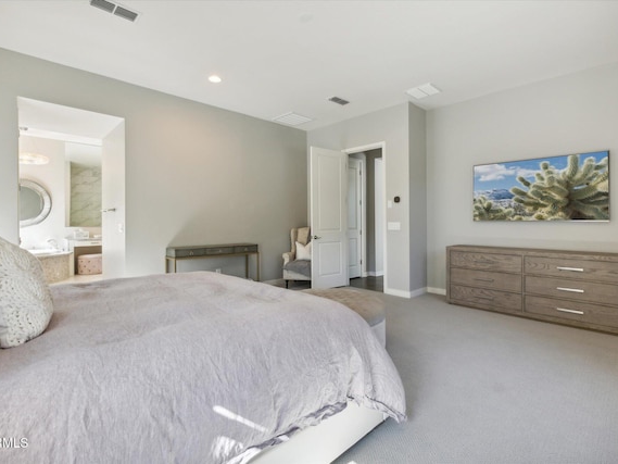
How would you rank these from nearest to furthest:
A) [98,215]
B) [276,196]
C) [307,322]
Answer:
[307,322] < [276,196] < [98,215]

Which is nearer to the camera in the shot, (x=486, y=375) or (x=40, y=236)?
(x=486, y=375)

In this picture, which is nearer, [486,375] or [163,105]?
[486,375]

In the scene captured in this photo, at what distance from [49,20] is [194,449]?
345 cm

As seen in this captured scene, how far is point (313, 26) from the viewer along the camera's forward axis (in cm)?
277

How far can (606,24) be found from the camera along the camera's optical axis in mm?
2835

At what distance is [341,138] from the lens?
18.0ft

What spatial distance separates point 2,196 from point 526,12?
497cm

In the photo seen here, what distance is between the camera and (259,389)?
3.68 ft

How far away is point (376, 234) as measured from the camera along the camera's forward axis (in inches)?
261

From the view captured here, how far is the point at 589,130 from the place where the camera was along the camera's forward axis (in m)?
3.67

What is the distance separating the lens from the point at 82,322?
1.26 meters

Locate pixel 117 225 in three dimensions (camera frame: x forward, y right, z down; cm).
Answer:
(411, -250, -8)

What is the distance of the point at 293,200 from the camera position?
581cm

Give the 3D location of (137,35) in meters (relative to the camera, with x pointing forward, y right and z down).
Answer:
(2.83, -1.54, -1.76)

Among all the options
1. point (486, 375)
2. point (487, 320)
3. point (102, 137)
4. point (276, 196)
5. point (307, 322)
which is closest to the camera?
point (307, 322)

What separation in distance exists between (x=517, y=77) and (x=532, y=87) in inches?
12.1

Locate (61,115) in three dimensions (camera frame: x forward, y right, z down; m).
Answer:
(3.62, -2.86, -1.34)

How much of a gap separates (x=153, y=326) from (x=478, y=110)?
15.7ft

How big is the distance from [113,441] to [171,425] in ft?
0.48

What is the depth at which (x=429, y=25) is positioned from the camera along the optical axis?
279 cm

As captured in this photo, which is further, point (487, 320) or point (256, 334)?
point (487, 320)

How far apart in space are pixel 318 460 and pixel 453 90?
436 centimetres
